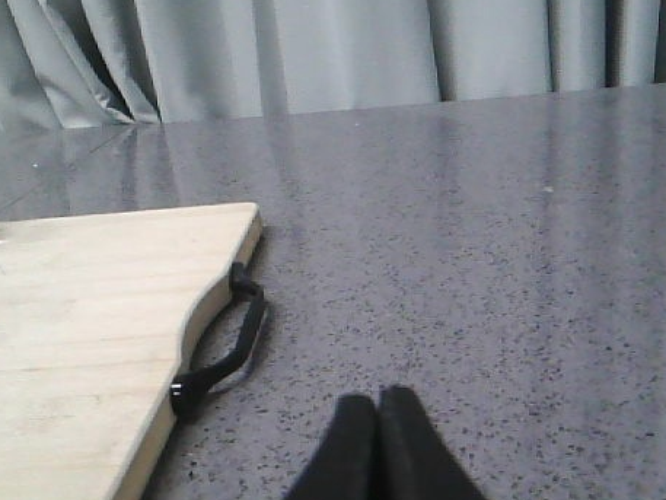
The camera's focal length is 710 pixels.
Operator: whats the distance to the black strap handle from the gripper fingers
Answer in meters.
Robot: 0.170 m.
